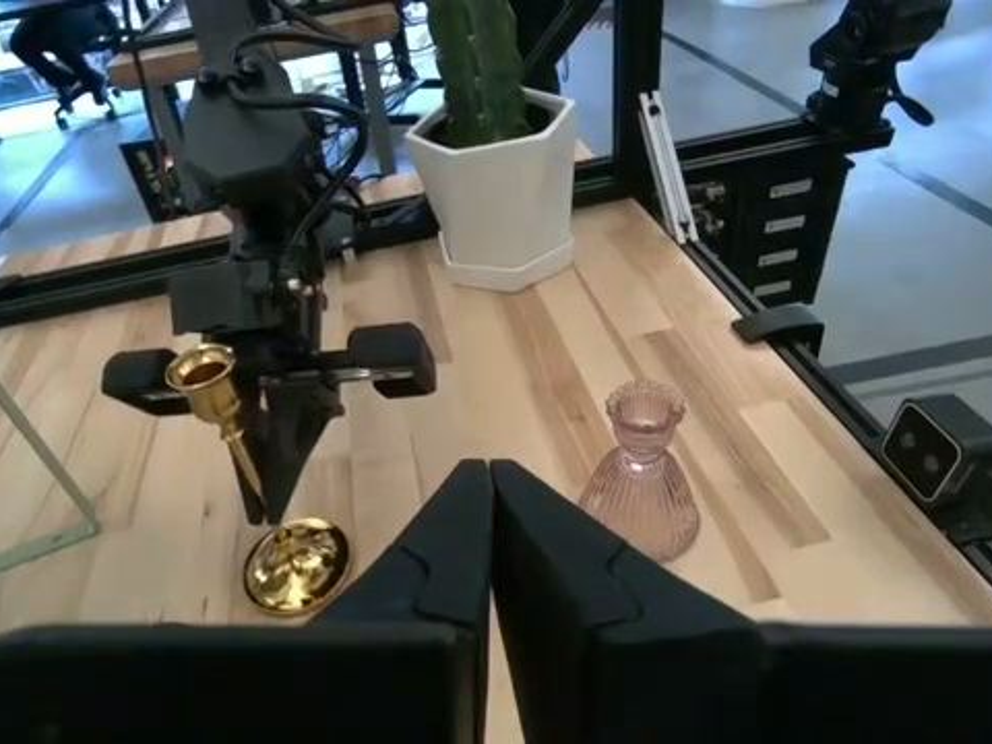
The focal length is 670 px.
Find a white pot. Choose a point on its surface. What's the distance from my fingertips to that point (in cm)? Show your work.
Where the fingertips would meet: at (491, 496), depth ≈ 11.0 cm
White pot: at (497, 184), depth ≈ 56.1 cm
Ahead = object depth - fingertip depth = 56.1 - 11.0 = 45.1 cm
Right of the fingertips ≈ 4.6 cm
Down from the fingertips ≈ -18.2 cm
Total distance = sqrt(ahead^2 + right^2 + down^2) = sqrt(45.1^2 + 4.6^2 + (-18.2)^2) = 48.9 cm
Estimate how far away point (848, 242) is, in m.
2.142
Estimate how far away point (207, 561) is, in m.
0.440
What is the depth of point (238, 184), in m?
0.341
